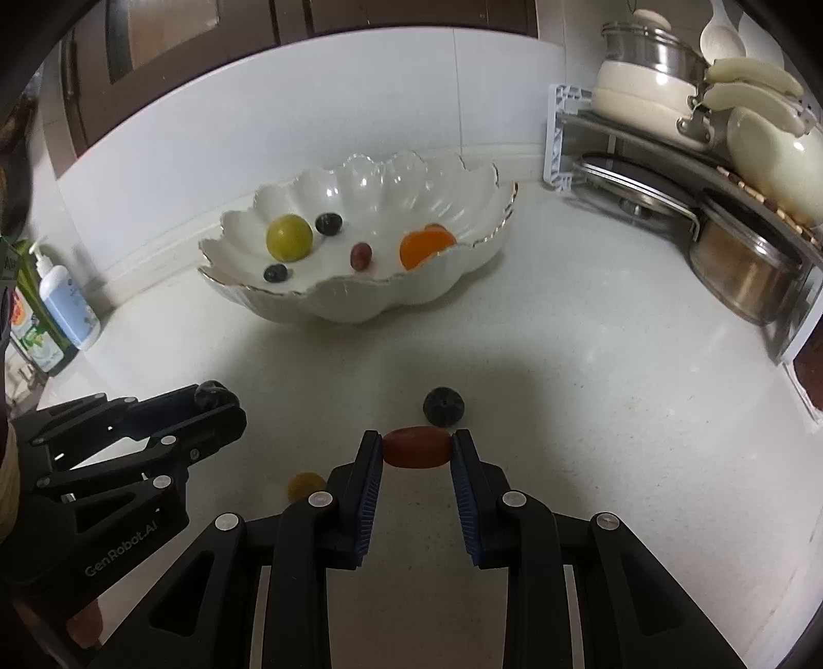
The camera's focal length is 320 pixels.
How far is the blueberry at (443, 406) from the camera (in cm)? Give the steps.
Physical span: about 2.2 cm
Edges: (426, 418), (460, 395)
Span in pixels = sqrt((460 - 426)^2 + (418 - 395)^2) = 41 px
Distance from the camera = focal length * physical span / span in pixels = 320 * 2.2 / 41 = 17.2 cm
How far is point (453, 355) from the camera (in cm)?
20.7
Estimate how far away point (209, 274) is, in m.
0.190
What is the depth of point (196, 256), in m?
0.347
